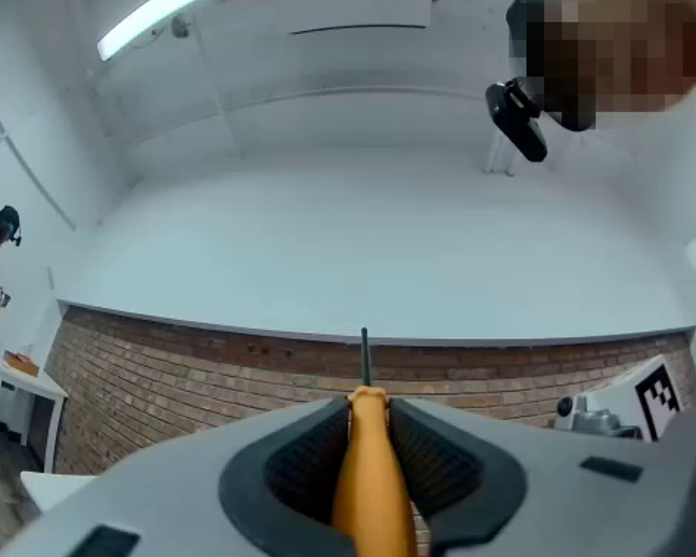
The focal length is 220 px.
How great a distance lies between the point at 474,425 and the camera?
0.219 feet

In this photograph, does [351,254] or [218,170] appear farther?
[218,170]

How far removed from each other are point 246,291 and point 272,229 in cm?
41.8

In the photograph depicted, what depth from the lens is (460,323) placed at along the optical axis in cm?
81.1

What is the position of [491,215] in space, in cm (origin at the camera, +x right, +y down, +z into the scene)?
(85.3, -38.8, 115.9)

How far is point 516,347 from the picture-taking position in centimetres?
83.6

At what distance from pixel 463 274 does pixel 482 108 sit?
4.894 feet

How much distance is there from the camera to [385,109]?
1.529 m

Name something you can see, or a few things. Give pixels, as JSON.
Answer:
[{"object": "screwdriver", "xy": [378, 495]}]

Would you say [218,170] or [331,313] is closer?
[331,313]

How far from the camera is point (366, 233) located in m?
1.154

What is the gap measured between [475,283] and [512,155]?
1.242 m

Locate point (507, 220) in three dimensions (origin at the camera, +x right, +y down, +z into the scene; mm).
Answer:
(950, -363, 1127)

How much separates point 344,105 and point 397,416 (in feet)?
6.758

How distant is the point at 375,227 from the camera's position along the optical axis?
1.172 m

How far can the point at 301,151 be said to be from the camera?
1.838 metres

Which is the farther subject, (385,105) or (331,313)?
(385,105)

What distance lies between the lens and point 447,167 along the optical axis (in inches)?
59.15
